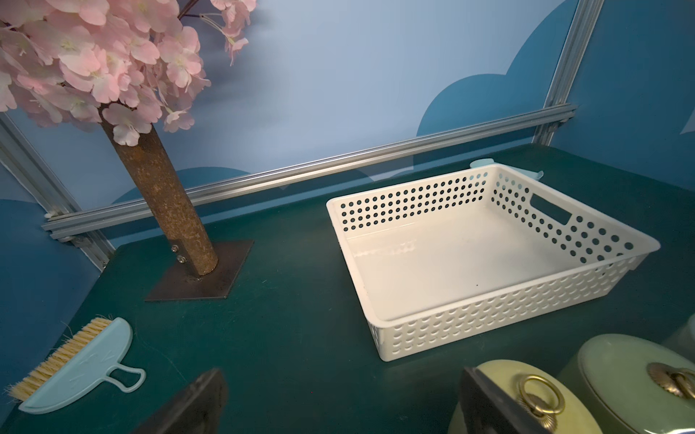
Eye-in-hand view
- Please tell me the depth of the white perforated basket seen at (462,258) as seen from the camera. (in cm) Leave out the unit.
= 38
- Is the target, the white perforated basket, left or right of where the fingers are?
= right
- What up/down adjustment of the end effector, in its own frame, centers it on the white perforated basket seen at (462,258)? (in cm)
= 11 down
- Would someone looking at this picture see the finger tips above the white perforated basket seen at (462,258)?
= no
